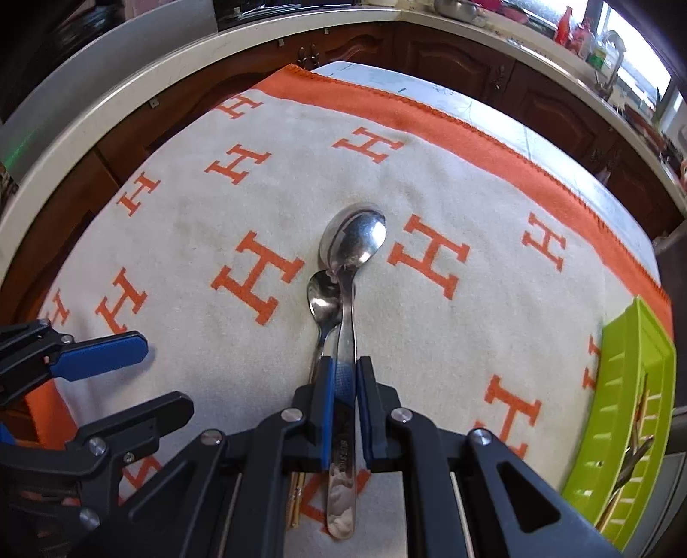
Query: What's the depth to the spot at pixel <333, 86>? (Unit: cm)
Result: Depth: 23.6 centimeters.
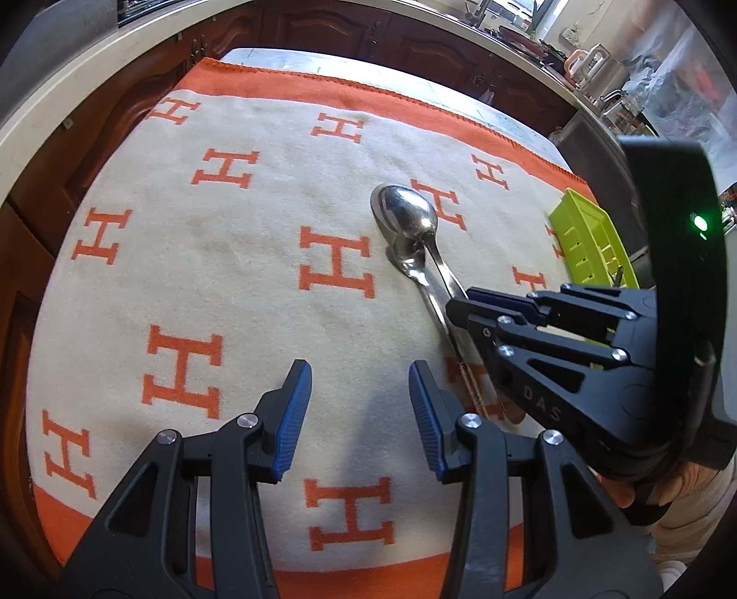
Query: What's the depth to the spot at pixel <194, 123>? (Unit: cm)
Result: Depth: 18.5 centimeters.
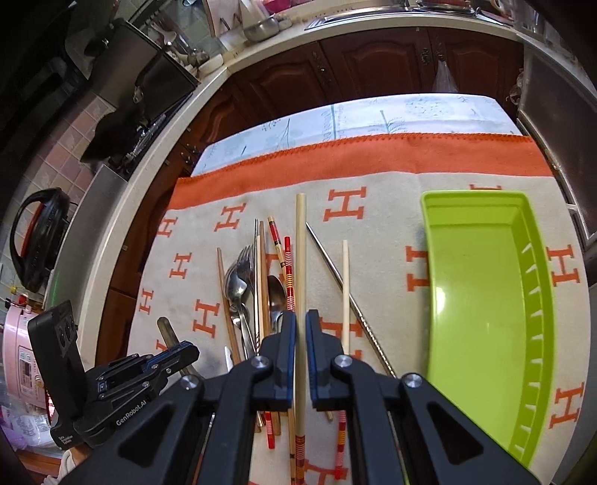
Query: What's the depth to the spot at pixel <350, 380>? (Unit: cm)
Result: Depth: 6.9 centimeters.
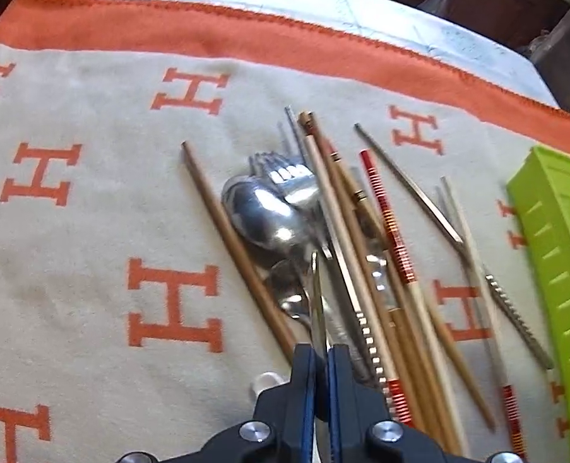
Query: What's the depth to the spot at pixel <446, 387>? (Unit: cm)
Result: Depth: 17.1 centimeters.
